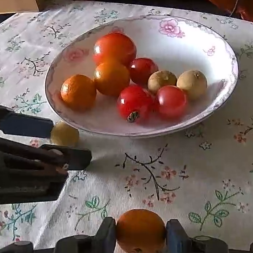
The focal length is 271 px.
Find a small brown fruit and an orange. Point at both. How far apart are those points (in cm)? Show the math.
Small brown fruit: at (64, 134), depth: about 22.5 cm
Orange: at (141, 230), depth: about 13.7 cm
Offset in the image plane: about 8.9 cm
Depth offset = 22.5 - 13.7 = 8.8 cm
Distance = sqrt(offset in the image plane^2 + depth offset^2) = sqrt(8.9^2 + 8.8^2) = 12.5 cm
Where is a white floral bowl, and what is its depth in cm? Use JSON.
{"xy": [213, 33], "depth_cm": 25.4}
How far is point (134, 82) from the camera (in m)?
0.25
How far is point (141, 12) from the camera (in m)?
0.37
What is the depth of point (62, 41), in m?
0.34
